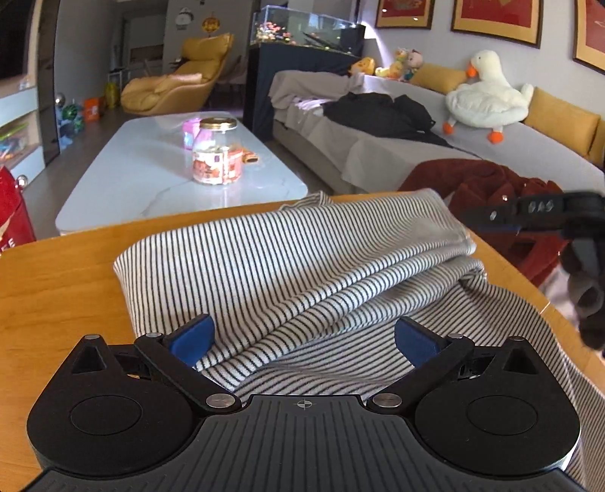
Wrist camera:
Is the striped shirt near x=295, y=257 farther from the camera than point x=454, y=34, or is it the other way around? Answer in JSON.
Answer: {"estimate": "point x=454, y=34"}
